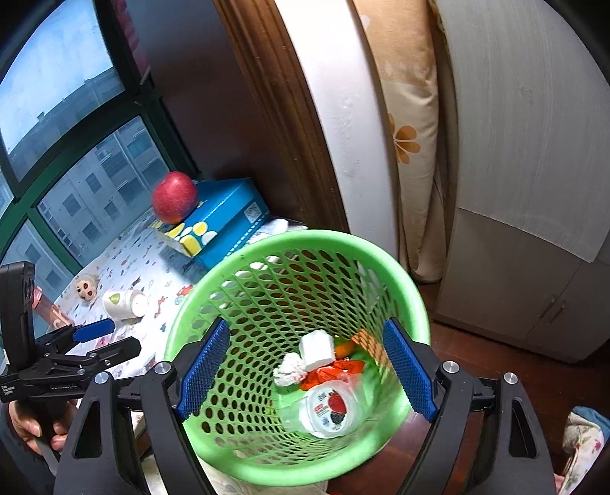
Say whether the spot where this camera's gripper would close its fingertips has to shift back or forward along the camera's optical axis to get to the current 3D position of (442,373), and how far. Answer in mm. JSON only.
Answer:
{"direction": "back", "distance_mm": 62}

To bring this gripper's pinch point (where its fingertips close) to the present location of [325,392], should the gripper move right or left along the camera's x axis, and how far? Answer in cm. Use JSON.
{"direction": "right", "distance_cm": 3.1}

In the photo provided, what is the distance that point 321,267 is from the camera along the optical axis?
0.299 metres

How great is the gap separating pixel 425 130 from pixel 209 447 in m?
0.621

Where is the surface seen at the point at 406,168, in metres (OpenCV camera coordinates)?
(0.247, -0.221, 0.503)

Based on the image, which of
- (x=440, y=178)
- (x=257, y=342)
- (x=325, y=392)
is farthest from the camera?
(x=440, y=178)

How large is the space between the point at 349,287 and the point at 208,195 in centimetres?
29.9

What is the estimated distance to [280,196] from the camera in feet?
1.209

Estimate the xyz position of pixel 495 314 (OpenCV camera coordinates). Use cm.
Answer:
(55.9, 16.2, 50.5)

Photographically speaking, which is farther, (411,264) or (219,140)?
(411,264)

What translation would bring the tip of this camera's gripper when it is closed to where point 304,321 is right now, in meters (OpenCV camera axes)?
(0.000, 0.068, 0.258)

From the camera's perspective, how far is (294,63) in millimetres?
237

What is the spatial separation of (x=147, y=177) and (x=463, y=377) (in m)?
1.059

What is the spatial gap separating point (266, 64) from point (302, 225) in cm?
26.1

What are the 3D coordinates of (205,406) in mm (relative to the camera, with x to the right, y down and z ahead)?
(-109, 162, 206)

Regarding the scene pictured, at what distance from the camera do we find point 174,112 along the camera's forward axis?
0.372 m

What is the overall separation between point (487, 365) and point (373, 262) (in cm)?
73.8

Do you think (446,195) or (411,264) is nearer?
(446,195)

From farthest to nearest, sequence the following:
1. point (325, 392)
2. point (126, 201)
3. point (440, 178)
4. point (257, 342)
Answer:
1. point (126, 201)
2. point (440, 178)
3. point (257, 342)
4. point (325, 392)

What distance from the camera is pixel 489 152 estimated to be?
0.900 ft

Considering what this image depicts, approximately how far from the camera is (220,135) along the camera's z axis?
341 millimetres

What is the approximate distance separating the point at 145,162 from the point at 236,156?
683 mm

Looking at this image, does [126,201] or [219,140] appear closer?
[219,140]

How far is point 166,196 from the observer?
32.4 cm

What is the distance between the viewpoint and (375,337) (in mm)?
311

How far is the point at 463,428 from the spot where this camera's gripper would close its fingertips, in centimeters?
9.9

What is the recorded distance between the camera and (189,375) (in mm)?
72
